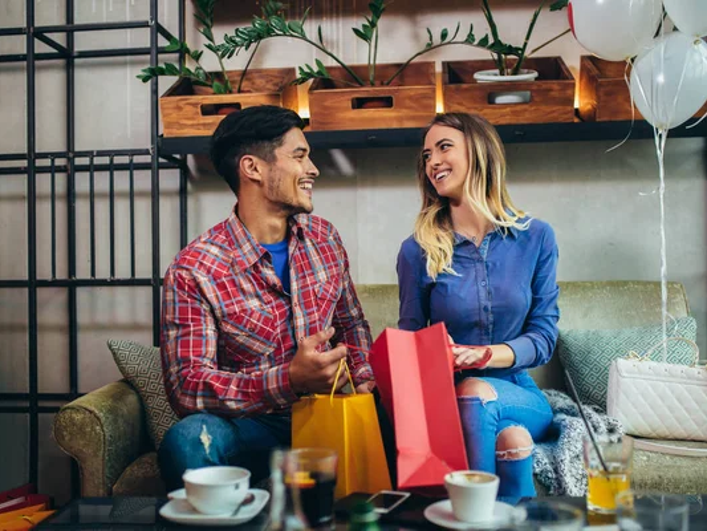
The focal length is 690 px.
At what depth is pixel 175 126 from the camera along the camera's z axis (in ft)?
8.22

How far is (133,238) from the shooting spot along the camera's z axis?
2.73m

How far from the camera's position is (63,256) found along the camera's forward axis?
9.48 ft

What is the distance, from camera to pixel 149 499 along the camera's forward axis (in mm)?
1284

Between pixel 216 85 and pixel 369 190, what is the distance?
725mm

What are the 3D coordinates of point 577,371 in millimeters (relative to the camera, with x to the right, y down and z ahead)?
(729, 343, 2242)

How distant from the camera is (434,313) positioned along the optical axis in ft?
6.32

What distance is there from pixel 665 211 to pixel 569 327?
0.69 metres

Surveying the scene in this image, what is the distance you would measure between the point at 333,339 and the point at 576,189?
1.23 meters

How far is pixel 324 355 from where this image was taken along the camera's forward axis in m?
1.51

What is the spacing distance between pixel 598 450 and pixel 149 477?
1286 millimetres

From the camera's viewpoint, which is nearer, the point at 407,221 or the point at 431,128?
the point at 431,128

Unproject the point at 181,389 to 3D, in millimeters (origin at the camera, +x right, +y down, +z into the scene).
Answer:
(-432, 310, 1721)

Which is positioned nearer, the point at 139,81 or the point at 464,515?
the point at 464,515

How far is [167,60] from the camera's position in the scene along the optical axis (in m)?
2.83

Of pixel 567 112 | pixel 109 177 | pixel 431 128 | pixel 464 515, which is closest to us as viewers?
pixel 464 515

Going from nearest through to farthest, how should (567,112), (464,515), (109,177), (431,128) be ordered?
(464,515) → (431,128) → (567,112) → (109,177)

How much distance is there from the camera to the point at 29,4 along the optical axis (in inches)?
101

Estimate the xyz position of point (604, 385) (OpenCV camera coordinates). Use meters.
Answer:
(0.80, 0.38, 2.19)

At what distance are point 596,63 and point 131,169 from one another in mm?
1836

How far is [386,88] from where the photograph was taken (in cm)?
243

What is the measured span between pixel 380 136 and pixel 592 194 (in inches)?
35.7
